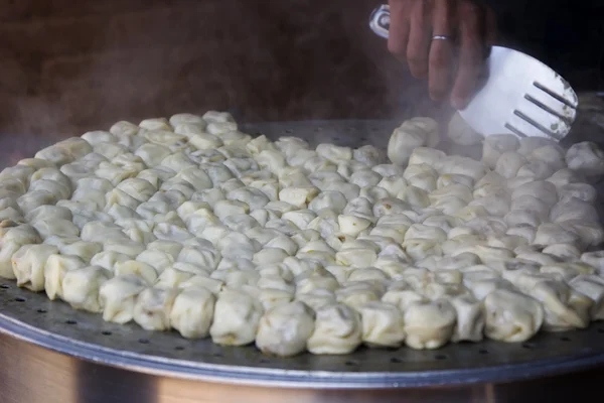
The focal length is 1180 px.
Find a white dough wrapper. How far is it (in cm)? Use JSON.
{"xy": [285, 329], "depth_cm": 82.8}
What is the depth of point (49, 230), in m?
0.988
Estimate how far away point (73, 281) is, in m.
0.902
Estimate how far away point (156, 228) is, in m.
1.001
